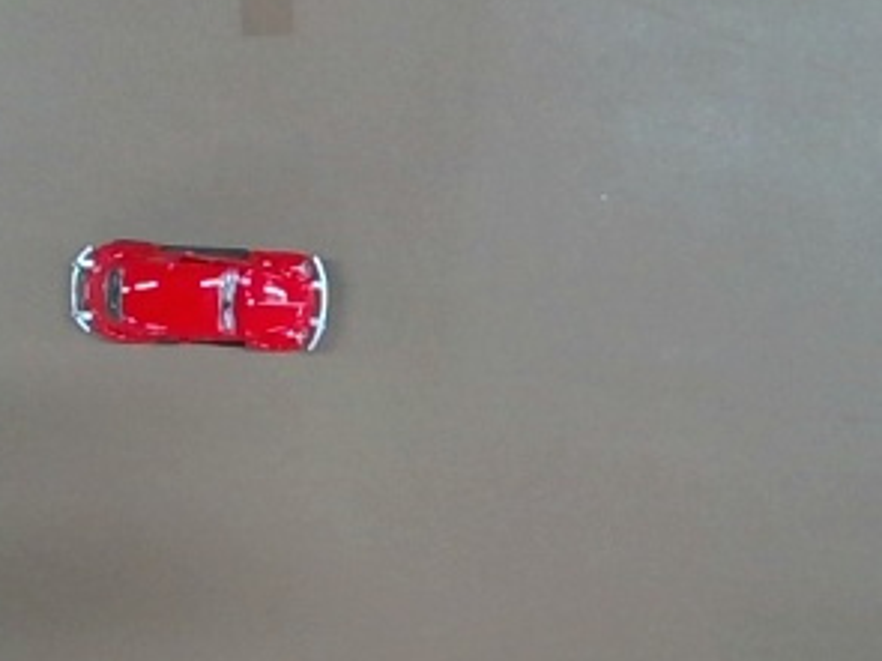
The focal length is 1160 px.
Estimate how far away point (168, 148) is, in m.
0.534
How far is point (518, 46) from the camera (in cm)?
51.8
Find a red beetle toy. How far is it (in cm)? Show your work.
Location: (201, 294)
Opposite edges: (73, 288), (327, 303)
Size in the image = sqrt((327 - 73)**2 + (303 - 288)**2) = 254 px
Actual size ~ 11.8 cm
Depth = focal length * actual size / size in the image = 1160 * 11.8 / 254 = 53.9 cm
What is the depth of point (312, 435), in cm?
55.2
